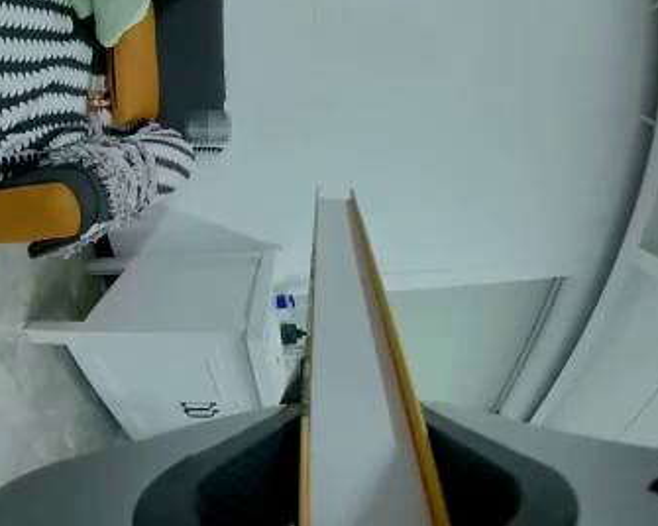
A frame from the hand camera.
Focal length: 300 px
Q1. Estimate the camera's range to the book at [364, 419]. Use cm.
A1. 9.6 centimeters.

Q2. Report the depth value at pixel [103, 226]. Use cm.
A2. 47.6 centimeters.

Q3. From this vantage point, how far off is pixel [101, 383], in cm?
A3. 84.2 centimeters.

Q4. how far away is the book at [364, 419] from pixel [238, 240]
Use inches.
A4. 44.6 inches.

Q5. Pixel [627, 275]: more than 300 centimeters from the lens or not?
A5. No.

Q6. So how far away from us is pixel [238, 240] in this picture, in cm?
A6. 115.8 centimeters.

